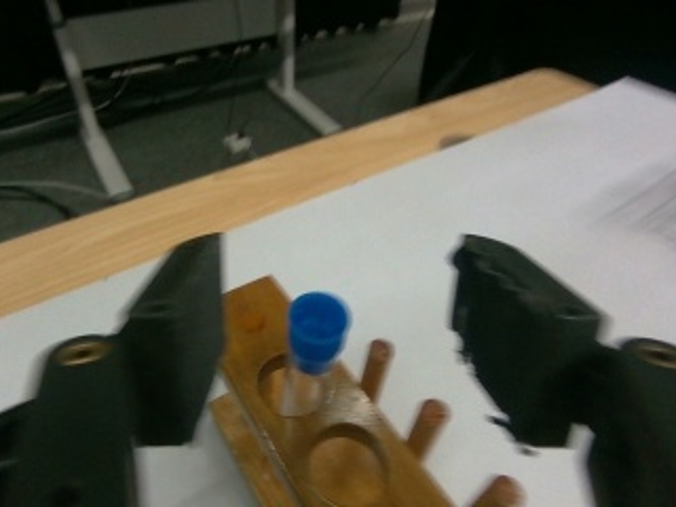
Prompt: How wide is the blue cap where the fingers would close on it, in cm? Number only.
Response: 1.4

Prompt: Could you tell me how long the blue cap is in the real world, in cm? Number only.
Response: 2.1

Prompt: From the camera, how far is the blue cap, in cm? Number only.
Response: 12.0

